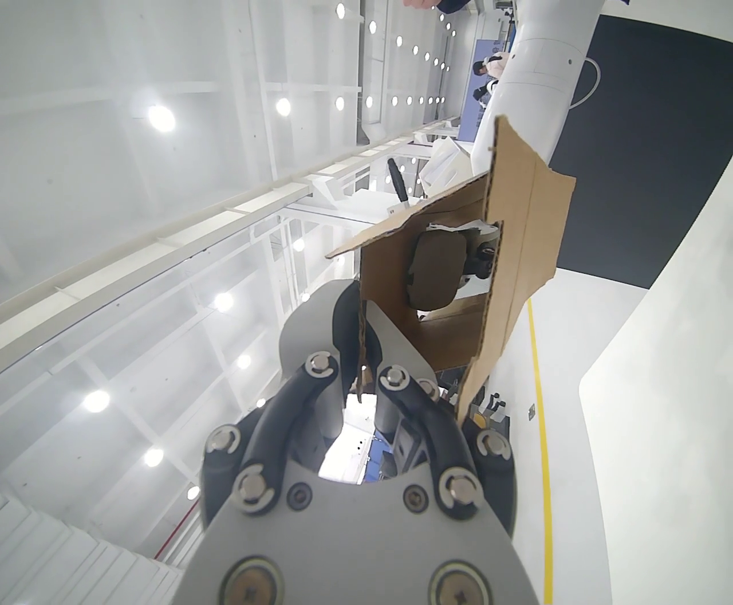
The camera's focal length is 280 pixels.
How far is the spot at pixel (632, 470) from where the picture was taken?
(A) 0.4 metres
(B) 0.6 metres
A
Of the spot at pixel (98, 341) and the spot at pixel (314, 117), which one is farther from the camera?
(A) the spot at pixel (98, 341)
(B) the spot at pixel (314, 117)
B
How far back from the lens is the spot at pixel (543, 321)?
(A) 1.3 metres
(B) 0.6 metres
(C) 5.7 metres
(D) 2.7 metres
D
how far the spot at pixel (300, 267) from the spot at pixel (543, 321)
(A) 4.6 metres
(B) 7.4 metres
B
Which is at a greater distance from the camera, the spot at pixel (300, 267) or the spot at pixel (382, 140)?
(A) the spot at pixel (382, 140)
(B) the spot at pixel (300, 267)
A
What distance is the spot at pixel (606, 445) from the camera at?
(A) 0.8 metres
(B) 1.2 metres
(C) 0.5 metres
C
